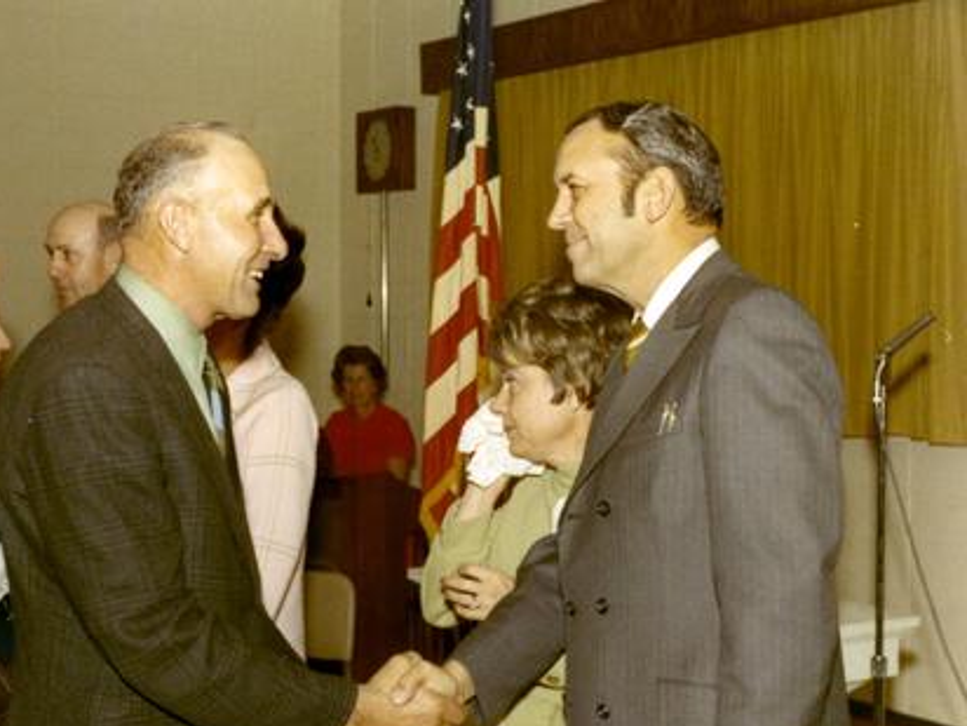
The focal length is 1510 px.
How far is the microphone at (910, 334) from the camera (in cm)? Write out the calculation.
Edges: (880, 356), (933, 312)
True size across the view ≈ 18.8 cm
Size in the image = √((933 - 880)² + (356 - 312)²) = 69 px
Depth = focal length × true size / size in the image = 1510 × 18.8 / 69 = 411.4 cm
